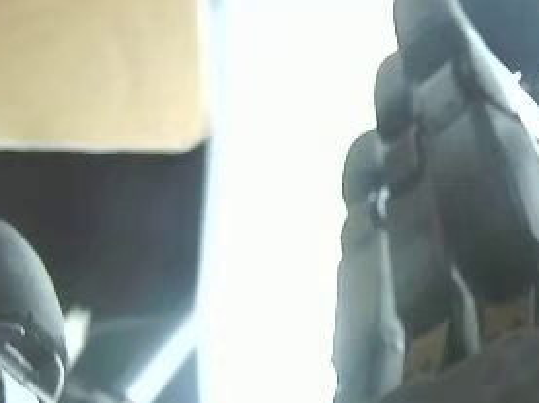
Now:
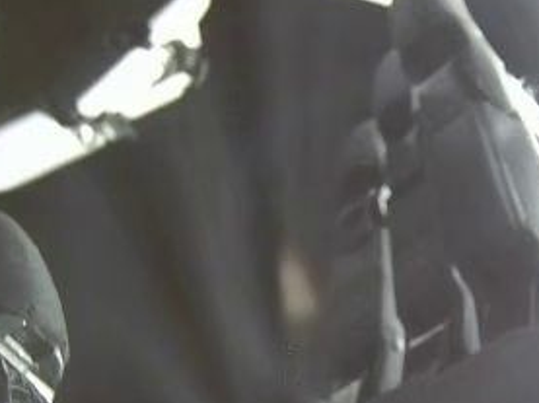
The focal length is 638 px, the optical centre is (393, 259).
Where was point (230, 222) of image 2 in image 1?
out of view
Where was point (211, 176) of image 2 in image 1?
out of view
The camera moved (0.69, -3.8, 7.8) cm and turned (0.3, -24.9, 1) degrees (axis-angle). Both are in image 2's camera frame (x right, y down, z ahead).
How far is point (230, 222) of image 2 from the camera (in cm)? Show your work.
Same point in image 1: out of view, so can't triangulate
Estimated depth ≈ 83.2 cm
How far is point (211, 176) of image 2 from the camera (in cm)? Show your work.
Same point in image 1: out of view, so can't triangulate
Estimated depth ≈ 81.1 cm
